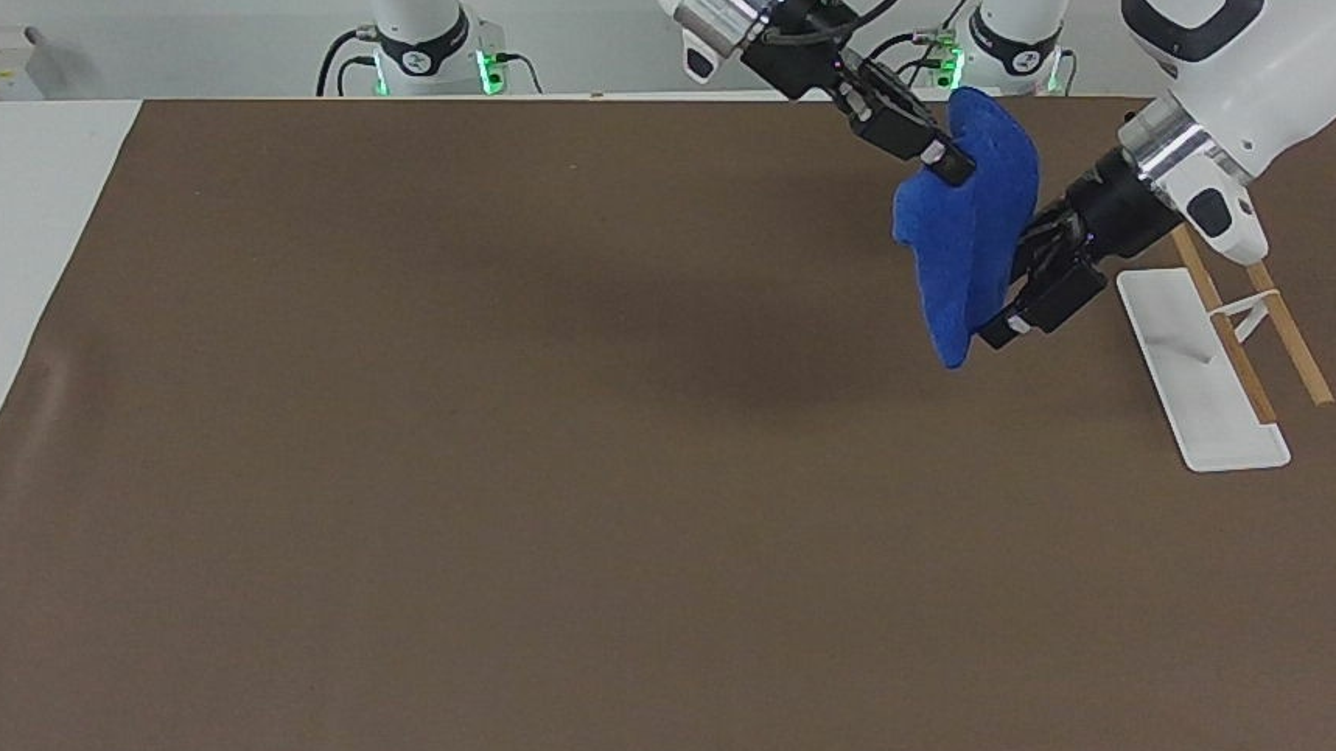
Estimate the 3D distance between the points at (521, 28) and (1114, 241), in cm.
148.7
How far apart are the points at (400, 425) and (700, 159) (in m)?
0.473
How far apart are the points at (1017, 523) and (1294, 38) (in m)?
0.500
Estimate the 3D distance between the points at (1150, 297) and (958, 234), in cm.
49.6
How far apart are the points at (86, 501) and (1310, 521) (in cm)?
117.6
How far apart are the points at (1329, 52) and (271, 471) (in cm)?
94.6
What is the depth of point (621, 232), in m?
1.117
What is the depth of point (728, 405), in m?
0.986
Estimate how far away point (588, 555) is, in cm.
88.9
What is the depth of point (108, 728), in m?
0.794
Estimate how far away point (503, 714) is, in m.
0.809
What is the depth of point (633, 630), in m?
0.850
